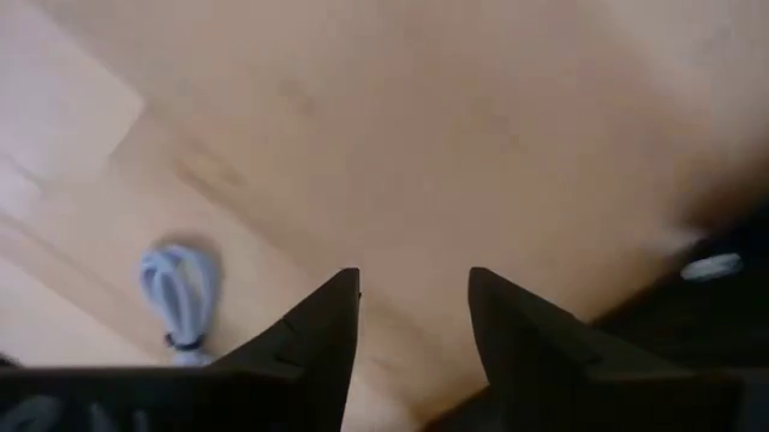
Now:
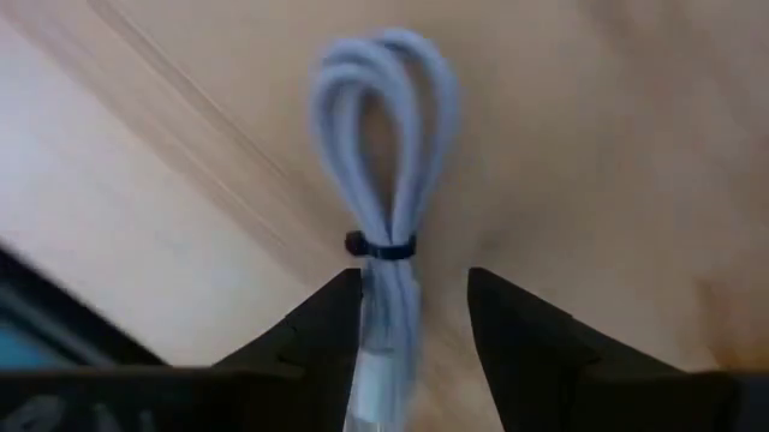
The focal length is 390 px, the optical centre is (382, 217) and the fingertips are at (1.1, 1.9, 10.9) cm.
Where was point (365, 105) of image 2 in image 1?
[164, 280]
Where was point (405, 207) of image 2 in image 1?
[189, 327]
